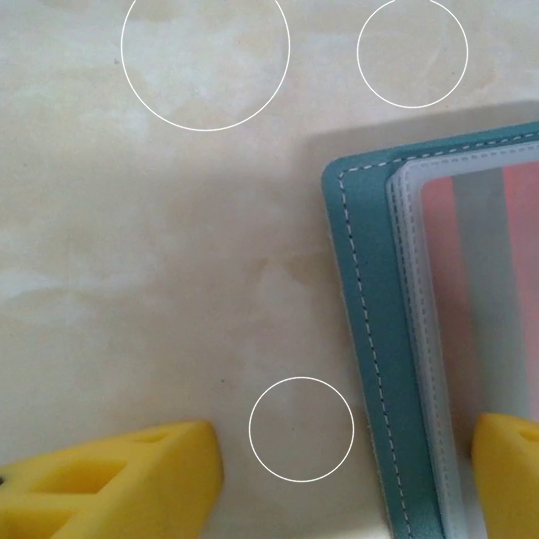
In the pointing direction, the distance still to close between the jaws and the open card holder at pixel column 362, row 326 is 0.7 cm.
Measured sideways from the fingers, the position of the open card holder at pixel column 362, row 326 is 0.4 cm to the right.
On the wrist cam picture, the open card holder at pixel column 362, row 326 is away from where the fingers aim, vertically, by 2.3 cm up.
